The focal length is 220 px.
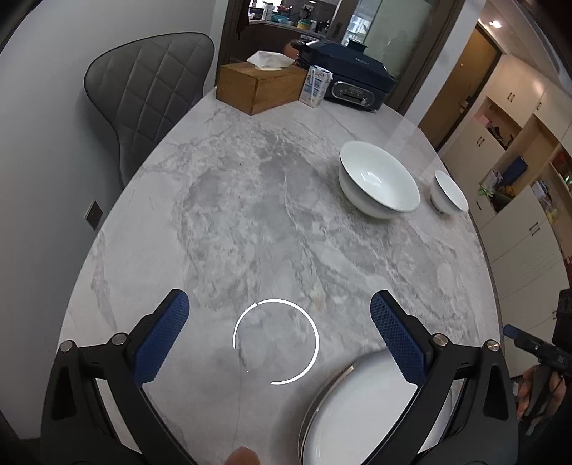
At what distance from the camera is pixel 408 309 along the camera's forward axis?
26.2 centimetres

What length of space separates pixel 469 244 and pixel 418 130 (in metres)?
0.58

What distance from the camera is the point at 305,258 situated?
0.886 ft

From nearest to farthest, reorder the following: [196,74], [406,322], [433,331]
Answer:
[406,322], [433,331], [196,74]

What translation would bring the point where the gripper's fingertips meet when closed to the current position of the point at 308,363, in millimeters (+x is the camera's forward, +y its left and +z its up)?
(73, -32, -105)

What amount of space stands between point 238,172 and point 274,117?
20.8cm

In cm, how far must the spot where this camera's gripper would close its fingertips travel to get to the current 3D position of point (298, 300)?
11.9

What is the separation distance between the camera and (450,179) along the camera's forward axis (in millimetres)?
414

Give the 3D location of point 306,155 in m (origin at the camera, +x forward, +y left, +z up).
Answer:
(0.386, -0.050, 0.137)

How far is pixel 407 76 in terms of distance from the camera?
127.0 centimetres

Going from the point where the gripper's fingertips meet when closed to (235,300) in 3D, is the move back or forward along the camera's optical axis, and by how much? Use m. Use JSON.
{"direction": "forward", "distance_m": 0.093}

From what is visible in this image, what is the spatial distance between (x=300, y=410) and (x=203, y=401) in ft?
0.32

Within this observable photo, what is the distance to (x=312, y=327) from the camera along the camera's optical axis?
0.23 m

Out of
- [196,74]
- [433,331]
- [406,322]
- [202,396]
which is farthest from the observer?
[196,74]

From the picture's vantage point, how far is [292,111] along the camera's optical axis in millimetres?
480

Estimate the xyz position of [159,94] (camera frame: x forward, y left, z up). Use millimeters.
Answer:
(545, 387, 442)

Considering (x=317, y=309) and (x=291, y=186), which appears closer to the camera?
(x=317, y=309)

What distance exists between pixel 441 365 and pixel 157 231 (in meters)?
0.28

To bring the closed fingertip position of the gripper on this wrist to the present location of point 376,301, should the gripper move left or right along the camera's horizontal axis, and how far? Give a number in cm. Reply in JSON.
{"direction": "right", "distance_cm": 5.3}

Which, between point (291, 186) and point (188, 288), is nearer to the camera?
point (188, 288)

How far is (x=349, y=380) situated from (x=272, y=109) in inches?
20.90

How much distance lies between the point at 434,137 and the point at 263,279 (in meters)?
3.72

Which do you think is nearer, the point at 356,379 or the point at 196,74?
the point at 356,379

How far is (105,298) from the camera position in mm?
182

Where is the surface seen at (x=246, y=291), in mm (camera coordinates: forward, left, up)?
(232, 35, -65)

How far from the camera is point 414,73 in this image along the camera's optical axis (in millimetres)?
1225

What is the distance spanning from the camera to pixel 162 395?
150 mm
